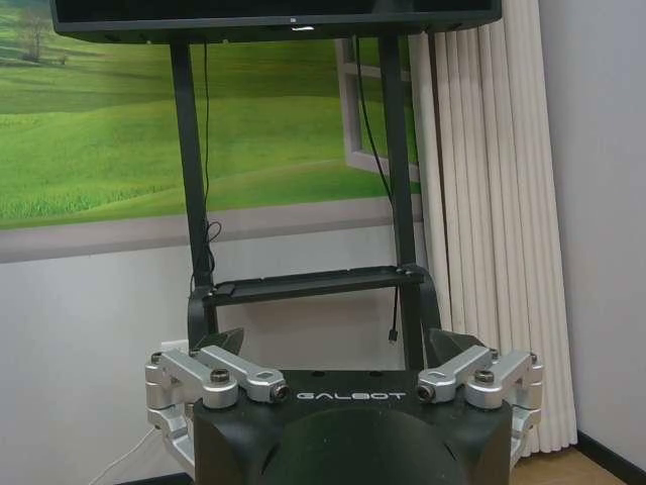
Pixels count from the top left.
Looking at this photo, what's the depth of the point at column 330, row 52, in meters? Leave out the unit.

1.104

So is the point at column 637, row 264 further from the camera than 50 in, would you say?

No

